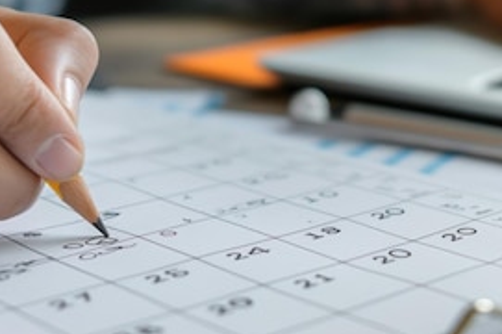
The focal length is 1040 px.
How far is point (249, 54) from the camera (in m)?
0.681
